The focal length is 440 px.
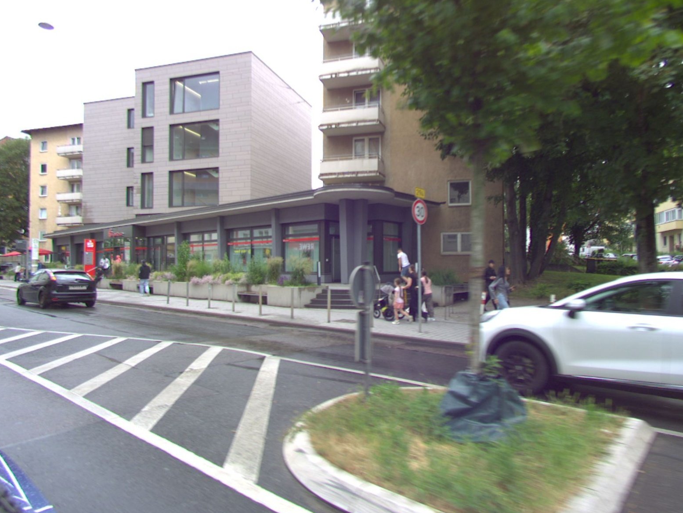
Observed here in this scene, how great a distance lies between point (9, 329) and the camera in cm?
1092

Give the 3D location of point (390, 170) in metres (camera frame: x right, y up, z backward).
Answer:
(2.78, 4.64, -24.39)

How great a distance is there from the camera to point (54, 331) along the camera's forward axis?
10654 mm

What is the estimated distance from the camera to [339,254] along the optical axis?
24.8 meters

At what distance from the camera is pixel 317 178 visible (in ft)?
79.5

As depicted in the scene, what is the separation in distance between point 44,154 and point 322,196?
172 ft

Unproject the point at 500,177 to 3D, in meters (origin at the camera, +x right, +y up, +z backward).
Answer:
(6.64, 3.21, -18.02)

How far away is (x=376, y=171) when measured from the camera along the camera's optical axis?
2319cm

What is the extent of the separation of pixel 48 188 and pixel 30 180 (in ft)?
29.0

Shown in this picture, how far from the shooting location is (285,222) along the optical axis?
23.1 m

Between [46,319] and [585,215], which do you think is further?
[585,215]

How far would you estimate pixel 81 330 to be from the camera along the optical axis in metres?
10.8

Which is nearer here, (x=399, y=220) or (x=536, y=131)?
(x=536, y=131)

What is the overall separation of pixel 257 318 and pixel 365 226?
8.21 meters

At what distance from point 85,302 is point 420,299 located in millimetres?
12370

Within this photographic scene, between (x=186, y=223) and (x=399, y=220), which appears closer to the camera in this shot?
(x=399, y=220)

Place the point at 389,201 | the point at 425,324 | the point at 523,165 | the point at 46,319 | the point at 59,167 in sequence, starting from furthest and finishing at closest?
the point at 59,167
the point at 389,201
the point at 523,165
the point at 46,319
the point at 425,324

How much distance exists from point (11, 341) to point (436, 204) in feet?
61.3

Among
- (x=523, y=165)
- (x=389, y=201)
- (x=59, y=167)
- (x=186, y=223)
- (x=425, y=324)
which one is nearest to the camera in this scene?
(x=425, y=324)

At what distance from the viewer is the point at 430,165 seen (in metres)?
23.7

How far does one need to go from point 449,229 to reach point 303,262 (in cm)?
970

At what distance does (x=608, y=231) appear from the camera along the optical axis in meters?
41.0

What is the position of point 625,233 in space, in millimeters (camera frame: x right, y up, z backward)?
(25062, 1956, -37871)
